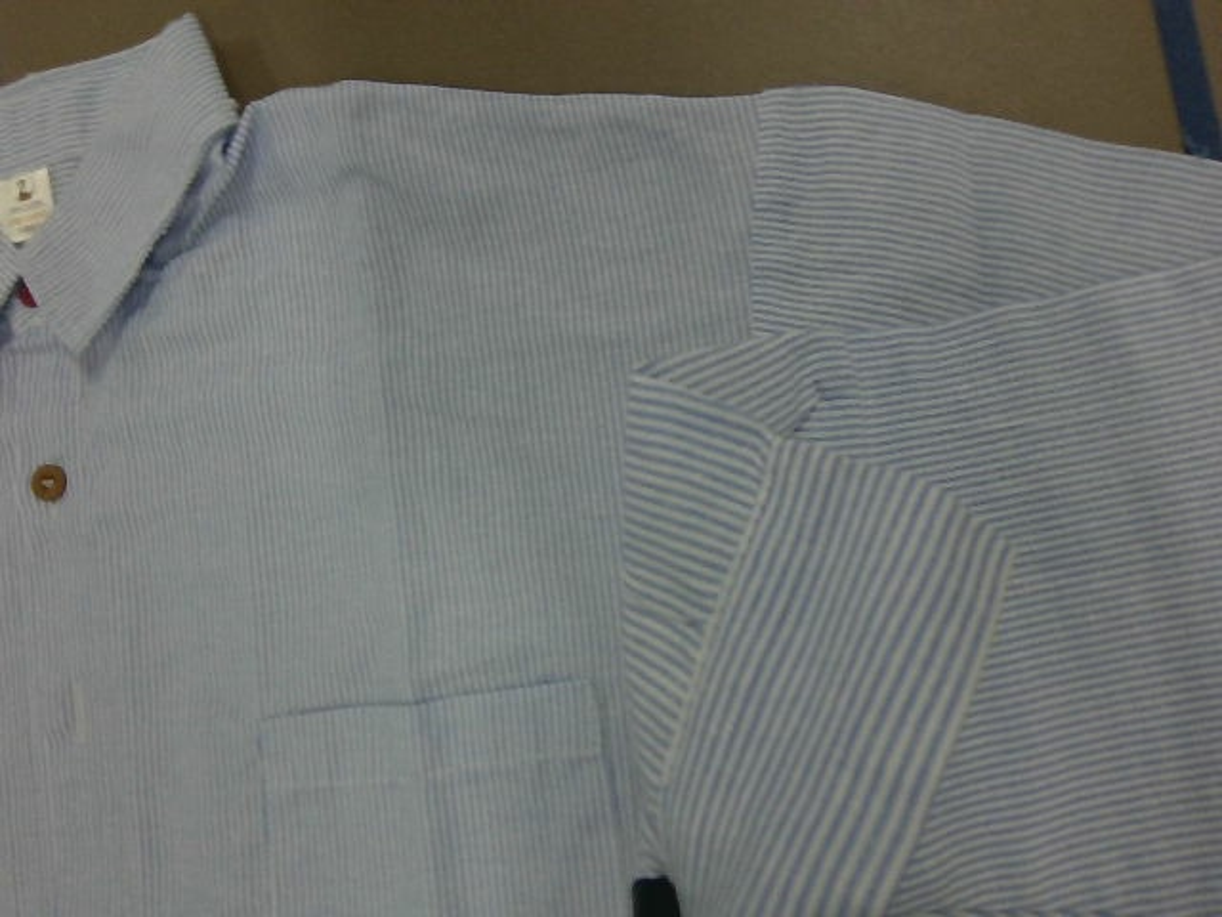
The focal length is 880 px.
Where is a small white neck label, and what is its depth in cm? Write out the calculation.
Position in the image: (27, 201)
Edges: (26, 172), (26, 239)
Size in pixels = 239 - 172 = 67 px
True size ≈ 2.5 cm
Distance from the camera = focal length × true size / size in pixels = 880 × 2.5 / 67 = 32.8 cm
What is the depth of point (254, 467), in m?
0.29
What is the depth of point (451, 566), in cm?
27.6
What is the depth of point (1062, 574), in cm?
23.4
